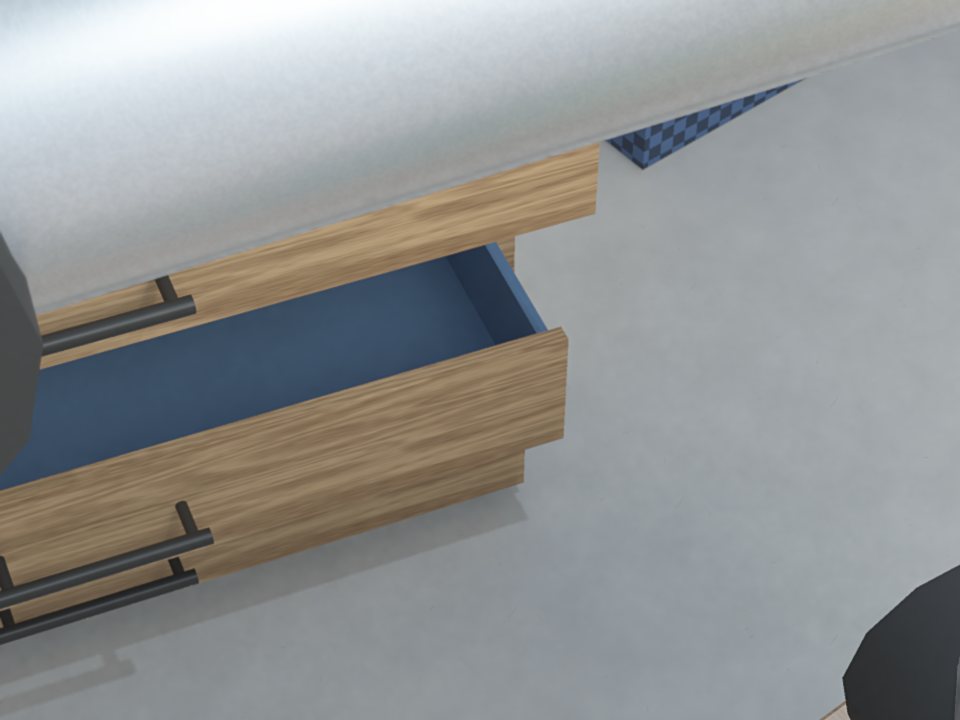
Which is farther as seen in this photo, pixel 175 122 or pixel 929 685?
pixel 929 685

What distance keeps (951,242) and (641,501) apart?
0.376m

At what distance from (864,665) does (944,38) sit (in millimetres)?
1418

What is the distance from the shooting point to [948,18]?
39.4 centimetres

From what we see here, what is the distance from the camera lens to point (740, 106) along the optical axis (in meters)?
1.943

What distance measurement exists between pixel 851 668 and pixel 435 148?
365mm

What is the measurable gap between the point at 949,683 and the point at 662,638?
3.043 ft

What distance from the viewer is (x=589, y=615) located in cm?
159.8

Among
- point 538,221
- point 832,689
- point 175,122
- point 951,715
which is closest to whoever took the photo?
point 175,122

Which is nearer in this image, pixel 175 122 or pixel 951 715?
pixel 175 122

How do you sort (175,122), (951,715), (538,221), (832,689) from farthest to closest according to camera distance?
1. (832,689)
2. (538,221)
3. (951,715)
4. (175,122)

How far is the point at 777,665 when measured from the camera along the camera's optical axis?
157.1 cm

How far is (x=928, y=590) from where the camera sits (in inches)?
26.73

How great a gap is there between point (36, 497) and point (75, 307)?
0.590ft

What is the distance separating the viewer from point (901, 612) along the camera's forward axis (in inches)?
26.88

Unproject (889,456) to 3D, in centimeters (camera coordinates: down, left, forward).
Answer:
(7.1, -30.1, 169.9)

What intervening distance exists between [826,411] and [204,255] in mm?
1376

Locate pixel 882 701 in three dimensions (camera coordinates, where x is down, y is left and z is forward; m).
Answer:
(0.101, -0.119, 0.684)

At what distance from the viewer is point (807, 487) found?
1.678 m

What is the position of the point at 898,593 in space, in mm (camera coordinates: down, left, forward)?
(163, -292, 1613)

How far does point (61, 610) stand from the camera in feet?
4.961

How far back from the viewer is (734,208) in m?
1.878

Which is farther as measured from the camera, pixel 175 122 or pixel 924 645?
pixel 924 645
